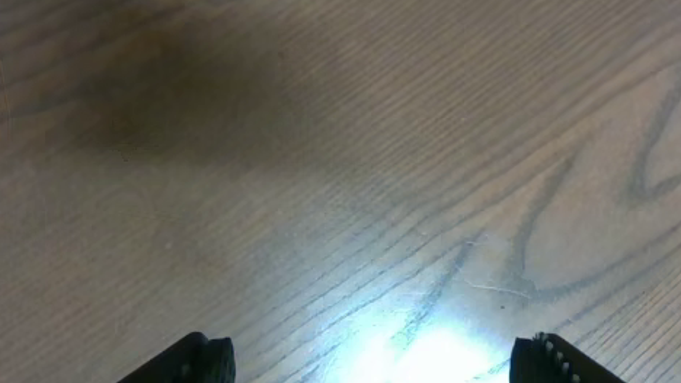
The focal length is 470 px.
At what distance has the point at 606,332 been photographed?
27.2cm

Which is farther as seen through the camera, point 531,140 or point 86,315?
point 531,140

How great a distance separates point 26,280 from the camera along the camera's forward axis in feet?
0.800

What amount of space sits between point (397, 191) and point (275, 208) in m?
0.068

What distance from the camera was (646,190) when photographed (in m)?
0.278

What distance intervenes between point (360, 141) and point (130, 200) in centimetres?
12.3

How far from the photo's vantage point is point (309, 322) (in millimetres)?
256

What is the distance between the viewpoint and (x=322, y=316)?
25.7 centimetres

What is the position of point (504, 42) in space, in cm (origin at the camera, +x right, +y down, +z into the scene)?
(9.7, -8.8, 27.3)

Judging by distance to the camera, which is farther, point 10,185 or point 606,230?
point 606,230

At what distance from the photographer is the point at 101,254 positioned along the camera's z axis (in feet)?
0.812

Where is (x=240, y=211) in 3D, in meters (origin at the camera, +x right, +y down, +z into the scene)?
(-0.052, 0.011, 0.255)

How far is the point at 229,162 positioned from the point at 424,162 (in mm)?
107

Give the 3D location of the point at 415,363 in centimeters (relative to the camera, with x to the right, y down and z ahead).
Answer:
(4.2, 9.6, 26.1)

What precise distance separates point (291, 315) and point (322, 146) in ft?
0.303

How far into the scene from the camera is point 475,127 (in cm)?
26.9

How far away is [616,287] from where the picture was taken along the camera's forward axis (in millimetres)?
274

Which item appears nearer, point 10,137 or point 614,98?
point 10,137

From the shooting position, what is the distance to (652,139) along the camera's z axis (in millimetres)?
280

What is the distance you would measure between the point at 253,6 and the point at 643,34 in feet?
0.781

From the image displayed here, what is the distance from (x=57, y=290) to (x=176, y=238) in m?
0.062
